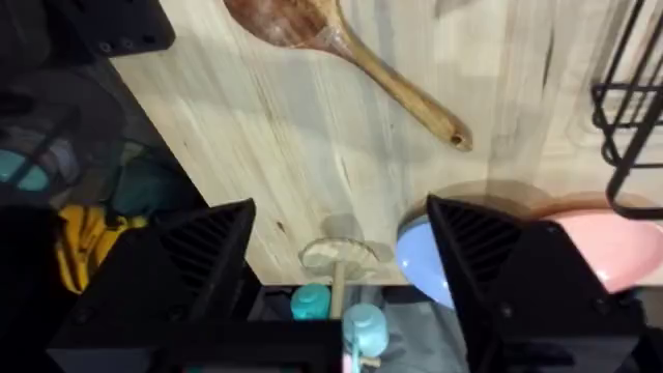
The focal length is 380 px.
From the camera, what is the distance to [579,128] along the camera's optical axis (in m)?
0.321

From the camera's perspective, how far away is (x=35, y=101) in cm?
125.7

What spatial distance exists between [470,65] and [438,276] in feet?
0.872

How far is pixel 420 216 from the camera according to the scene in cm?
42.4

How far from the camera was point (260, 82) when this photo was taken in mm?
318

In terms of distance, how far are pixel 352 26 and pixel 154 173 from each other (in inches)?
55.02

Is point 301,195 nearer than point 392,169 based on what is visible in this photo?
No

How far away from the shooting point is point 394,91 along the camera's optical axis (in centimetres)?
30.0

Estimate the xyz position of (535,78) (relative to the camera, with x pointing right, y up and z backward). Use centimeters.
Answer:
(15.3, 7.9, -29.2)

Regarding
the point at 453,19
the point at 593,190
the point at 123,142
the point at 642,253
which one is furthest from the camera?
the point at 123,142

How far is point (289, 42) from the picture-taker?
0.277 meters

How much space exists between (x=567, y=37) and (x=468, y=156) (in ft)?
0.407

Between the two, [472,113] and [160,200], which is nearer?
[472,113]

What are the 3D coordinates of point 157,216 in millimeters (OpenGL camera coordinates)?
(-646, -127, -1376)

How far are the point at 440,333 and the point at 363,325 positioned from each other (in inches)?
22.44

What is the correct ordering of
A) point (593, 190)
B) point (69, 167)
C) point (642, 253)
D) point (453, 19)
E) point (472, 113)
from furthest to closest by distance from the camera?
point (69, 167)
point (642, 253)
point (593, 190)
point (472, 113)
point (453, 19)

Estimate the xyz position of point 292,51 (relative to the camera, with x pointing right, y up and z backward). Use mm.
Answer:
(-34, 101, -295)

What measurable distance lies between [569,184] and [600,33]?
0.511ft

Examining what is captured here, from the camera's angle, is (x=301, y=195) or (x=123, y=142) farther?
(x=123, y=142)

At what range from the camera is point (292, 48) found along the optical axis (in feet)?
0.924

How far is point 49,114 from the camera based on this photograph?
4.274 feet

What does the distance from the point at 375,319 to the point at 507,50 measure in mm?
308

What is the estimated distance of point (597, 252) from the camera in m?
0.429
